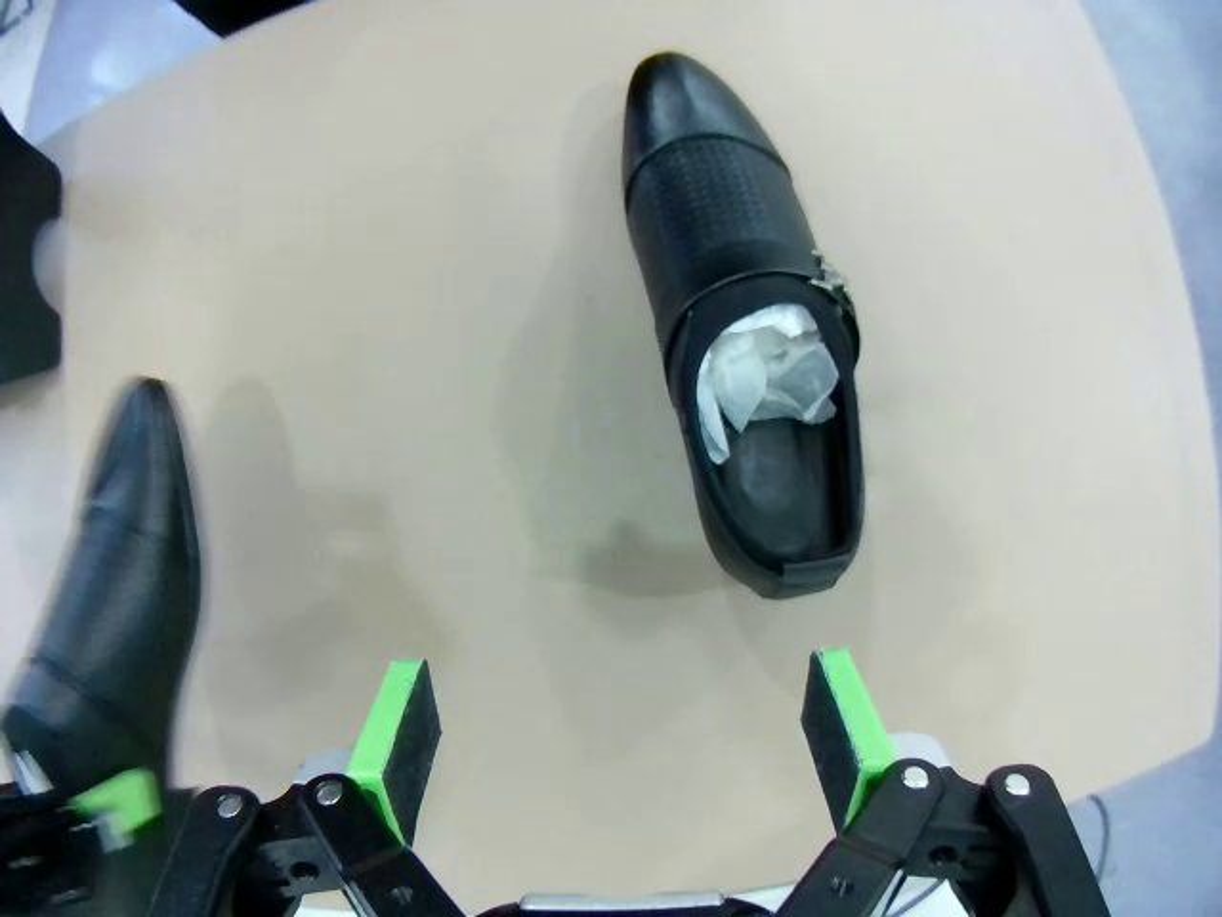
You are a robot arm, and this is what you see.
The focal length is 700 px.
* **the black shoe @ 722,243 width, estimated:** 8 cm
